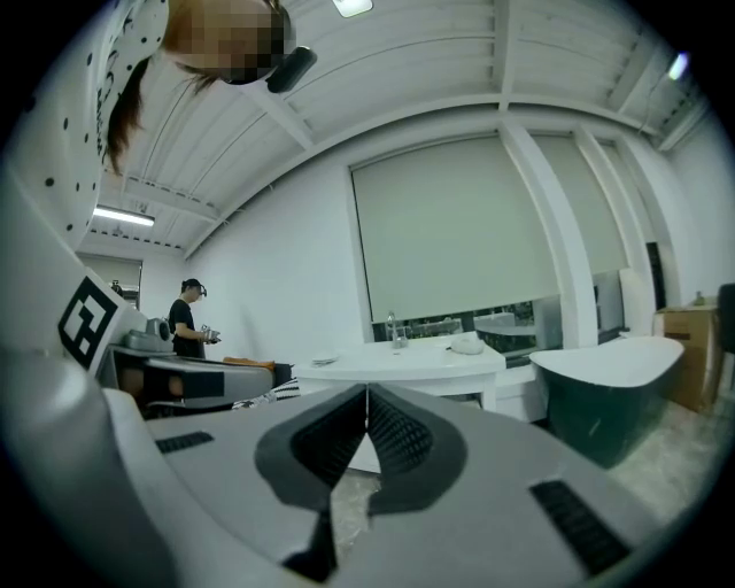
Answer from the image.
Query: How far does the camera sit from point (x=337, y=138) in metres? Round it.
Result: approximately 1.3 metres
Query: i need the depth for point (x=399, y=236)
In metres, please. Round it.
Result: approximately 1.4 metres
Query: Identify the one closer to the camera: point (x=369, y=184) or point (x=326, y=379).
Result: point (x=326, y=379)
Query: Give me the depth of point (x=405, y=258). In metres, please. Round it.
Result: approximately 1.4 metres
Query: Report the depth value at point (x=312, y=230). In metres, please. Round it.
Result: approximately 1.5 metres
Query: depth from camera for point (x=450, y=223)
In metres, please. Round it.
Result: approximately 1.3 metres
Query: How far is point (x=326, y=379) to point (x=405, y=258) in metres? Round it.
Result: approximately 1.0 metres
